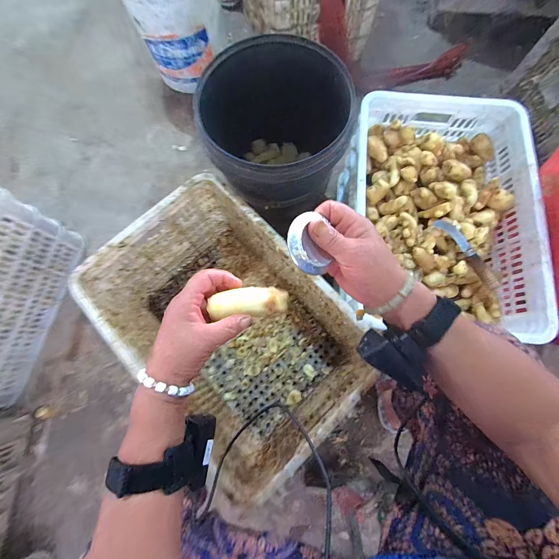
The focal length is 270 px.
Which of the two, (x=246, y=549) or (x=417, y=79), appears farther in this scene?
(x=417, y=79)

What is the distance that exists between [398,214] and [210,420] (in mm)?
556

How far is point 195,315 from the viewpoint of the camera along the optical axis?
278 millimetres

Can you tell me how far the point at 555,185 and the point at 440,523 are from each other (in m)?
0.63

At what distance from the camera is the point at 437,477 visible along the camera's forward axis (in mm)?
372

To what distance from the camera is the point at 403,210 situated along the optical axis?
616mm

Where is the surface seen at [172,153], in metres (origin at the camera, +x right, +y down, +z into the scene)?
(-0.356, -0.419, 0.904)

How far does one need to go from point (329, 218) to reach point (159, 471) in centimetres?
28.9

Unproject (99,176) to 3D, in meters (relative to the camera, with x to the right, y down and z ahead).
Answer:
(-0.591, -0.337, 0.894)

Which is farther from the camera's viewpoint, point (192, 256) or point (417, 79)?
point (417, 79)

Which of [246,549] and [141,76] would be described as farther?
[141,76]

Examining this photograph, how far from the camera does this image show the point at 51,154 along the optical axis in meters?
0.91

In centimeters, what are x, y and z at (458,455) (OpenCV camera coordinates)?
(22.0, 21.7, 33.6)

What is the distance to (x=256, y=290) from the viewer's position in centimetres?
30.3

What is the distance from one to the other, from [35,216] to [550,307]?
3.705 ft

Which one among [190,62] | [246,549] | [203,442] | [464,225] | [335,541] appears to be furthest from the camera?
[190,62]

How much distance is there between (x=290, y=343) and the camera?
0.75 m

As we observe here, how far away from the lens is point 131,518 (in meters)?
0.22

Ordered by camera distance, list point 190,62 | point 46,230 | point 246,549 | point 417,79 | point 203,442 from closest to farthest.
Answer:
1. point 203,442
2. point 246,549
3. point 46,230
4. point 190,62
5. point 417,79

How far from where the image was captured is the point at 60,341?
77.2 centimetres

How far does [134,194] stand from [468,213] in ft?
3.07

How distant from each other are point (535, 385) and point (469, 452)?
134mm

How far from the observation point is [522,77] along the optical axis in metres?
0.82
